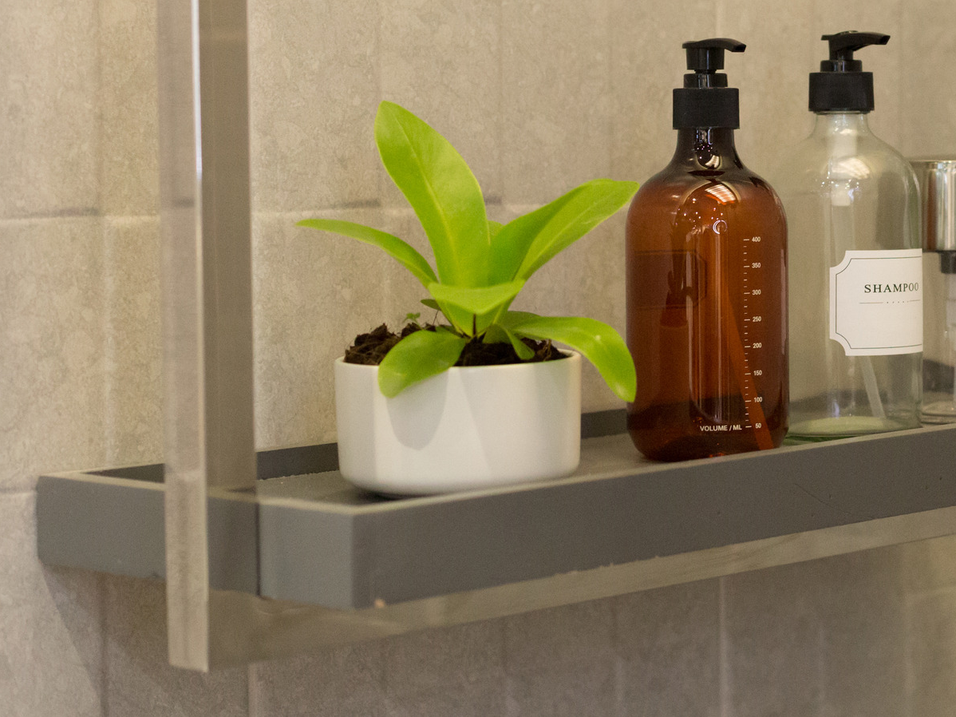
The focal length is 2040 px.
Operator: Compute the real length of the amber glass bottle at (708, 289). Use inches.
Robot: 7.8 in
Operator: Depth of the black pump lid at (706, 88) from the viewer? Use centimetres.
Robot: 97.9 cm
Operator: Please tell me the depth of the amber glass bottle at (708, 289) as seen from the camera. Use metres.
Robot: 0.967 m
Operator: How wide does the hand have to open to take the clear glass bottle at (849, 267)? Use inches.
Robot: 2.7 in
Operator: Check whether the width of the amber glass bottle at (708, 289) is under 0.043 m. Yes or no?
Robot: no
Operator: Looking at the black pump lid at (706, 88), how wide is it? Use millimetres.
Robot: 31 mm
